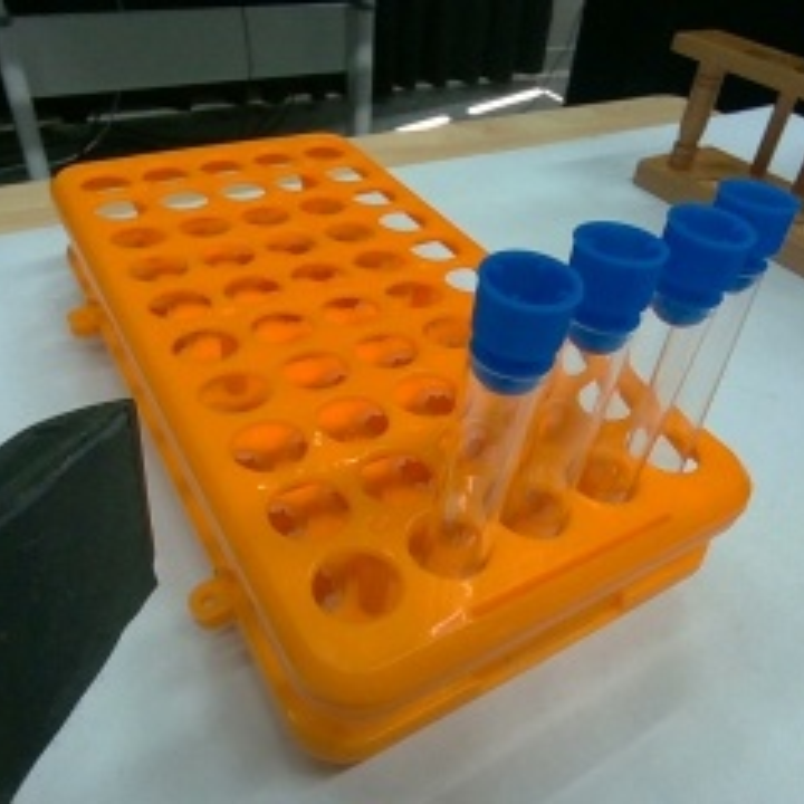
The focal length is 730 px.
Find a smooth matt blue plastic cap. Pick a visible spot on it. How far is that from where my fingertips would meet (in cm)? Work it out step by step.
Where the fingertips would meet: at (494, 451), depth ≈ 11.4 cm
Smooth matt blue plastic cap: at (527, 283), depth ≈ 11.7 cm
Forward = object depth − fingertip depth = 11.7 − 11.4 = 0.3 cm
Right of the fingertips ≈ 0.6 cm
Down from the fingertips ≈ -2.7 cm
Distance = √(forward² + right² + down²) = √(0.3² + 0.6² + (-2.7)²) = 2.8 cm
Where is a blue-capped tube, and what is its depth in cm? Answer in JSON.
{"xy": [705, 232], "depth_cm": 13.9}
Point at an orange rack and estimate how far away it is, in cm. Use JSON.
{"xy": [273, 269], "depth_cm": 23.7}
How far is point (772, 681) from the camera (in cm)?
19.5
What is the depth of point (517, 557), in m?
0.16
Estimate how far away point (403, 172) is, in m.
0.42
